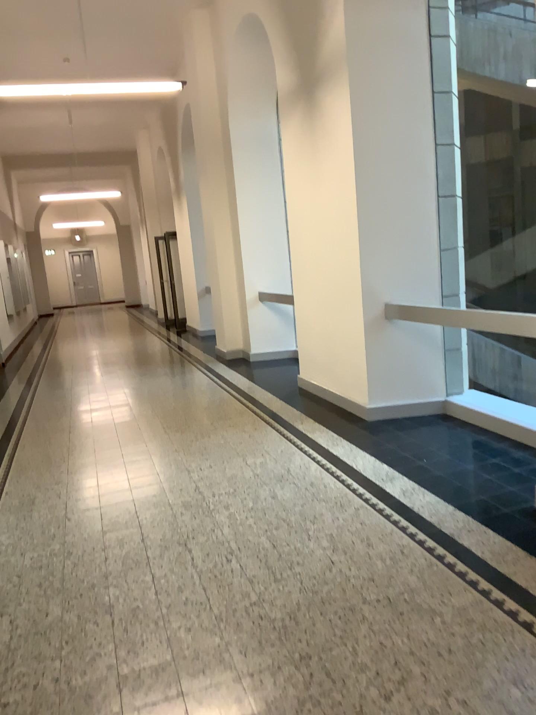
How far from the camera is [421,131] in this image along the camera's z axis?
14.9ft

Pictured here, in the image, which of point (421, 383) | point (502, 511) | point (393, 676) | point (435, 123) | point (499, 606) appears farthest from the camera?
point (421, 383)

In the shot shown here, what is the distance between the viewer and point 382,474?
12.3 ft

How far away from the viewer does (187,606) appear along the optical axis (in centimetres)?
251

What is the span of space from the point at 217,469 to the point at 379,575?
173cm

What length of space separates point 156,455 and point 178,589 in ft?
6.41

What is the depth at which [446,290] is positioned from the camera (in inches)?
189

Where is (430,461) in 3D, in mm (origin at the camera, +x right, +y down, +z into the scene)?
(1055, 691, 3902)

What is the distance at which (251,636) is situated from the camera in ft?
7.45

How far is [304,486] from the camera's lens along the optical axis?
369 centimetres

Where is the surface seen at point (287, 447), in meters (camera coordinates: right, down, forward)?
(0.14, 0.69, 4.47)

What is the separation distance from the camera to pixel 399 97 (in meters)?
4.52

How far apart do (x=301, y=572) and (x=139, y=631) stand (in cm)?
74

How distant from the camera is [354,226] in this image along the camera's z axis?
15.3ft

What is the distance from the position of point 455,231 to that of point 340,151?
113 cm

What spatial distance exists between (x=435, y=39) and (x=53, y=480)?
427 centimetres

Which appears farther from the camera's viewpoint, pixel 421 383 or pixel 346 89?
pixel 421 383

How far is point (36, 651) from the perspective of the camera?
231cm

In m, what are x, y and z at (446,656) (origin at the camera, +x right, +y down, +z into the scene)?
(0.62, 1.05, 2.07)

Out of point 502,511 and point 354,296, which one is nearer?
point 502,511

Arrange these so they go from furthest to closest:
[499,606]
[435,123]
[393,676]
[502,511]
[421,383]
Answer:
1. [421,383]
2. [435,123]
3. [502,511]
4. [499,606]
5. [393,676]

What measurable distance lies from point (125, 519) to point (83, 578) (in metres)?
0.62

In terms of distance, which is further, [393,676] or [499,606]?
[499,606]
